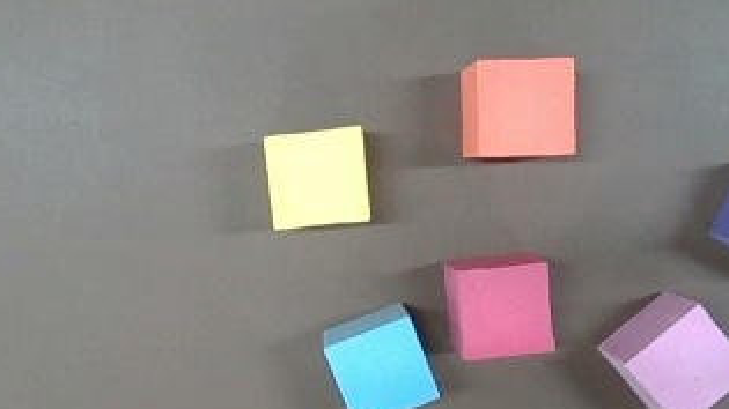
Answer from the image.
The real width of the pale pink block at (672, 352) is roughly 0.068 meters.
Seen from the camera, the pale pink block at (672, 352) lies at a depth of 0.585 meters.
